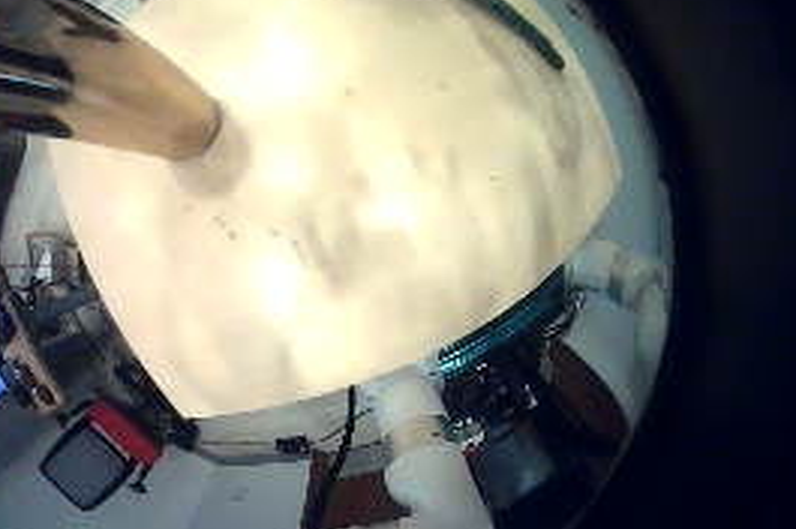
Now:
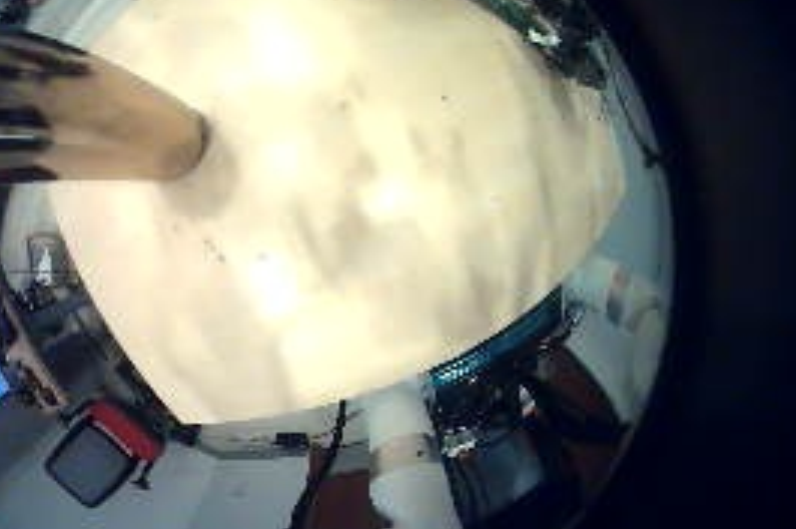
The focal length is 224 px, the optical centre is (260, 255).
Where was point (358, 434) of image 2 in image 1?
[363, 437]
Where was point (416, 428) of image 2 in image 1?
[429, 409]
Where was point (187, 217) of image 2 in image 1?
[197, 197]
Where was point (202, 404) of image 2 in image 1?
[208, 391]
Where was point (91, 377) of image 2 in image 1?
[89, 378]
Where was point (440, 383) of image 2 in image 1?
[446, 371]
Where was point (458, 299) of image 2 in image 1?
[461, 279]
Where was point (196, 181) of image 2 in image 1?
[208, 162]
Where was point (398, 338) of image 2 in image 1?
[404, 319]
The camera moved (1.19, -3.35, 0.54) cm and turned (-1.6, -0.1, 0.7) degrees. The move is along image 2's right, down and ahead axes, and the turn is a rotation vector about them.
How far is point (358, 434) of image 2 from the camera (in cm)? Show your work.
Match in image 1: (363, 437)
Lens distortion: too large to triangulate
Depth: about 117.5 cm
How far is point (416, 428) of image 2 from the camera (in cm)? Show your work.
Match in image 1: (429, 409)
Lens distortion: too large to triangulate
Depth: about 20.5 cm
